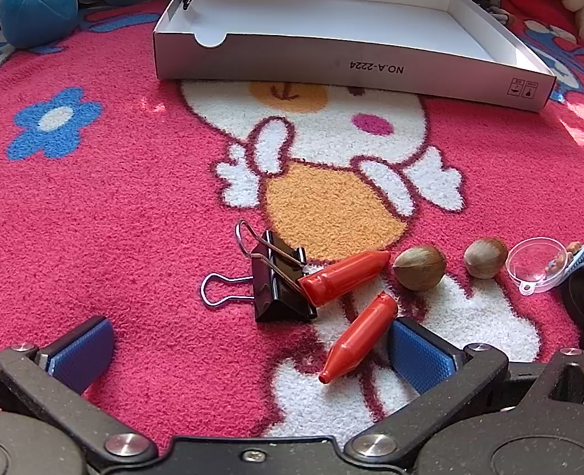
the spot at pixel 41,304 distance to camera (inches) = 5.7
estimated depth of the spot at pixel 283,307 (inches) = 5.7
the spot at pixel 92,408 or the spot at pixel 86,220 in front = spot at pixel 92,408
